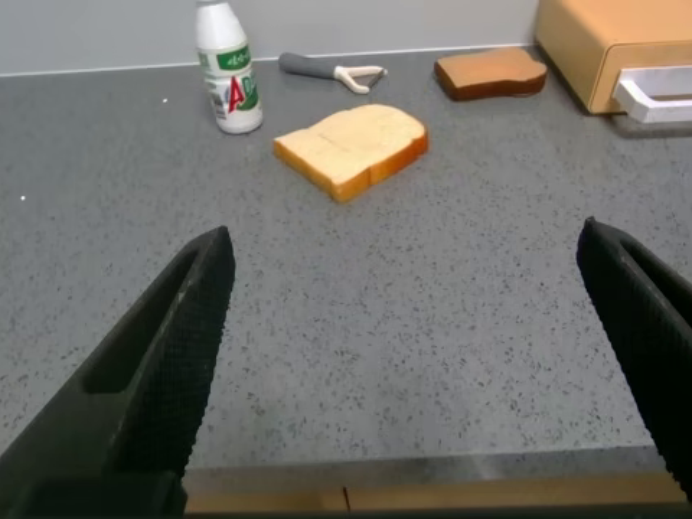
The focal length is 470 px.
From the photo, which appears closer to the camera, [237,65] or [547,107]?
[237,65]

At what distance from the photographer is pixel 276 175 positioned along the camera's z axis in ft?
1.482

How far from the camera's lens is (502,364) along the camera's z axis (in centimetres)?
29.0

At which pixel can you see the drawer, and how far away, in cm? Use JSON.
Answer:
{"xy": [666, 49], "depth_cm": 43.3}

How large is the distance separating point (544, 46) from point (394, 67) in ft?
0.637

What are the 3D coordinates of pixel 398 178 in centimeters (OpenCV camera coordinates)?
(5.0, -7.7, 43.6)

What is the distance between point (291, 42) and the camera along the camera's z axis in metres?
0.634

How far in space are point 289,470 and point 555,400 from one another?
0.525ft

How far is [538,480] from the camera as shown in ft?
0.857

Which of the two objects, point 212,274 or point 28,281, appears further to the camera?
point 28,281

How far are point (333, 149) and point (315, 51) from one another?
0.891 ft

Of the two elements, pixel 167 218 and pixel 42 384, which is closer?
pixel 42 384

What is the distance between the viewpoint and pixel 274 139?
1.642ft

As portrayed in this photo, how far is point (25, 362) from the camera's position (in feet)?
1.051

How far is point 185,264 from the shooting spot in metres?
0.103

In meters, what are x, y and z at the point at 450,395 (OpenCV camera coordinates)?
(0.064, 0.082, 0.278)

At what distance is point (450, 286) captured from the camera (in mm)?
338

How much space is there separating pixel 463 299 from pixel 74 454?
11.44 inches
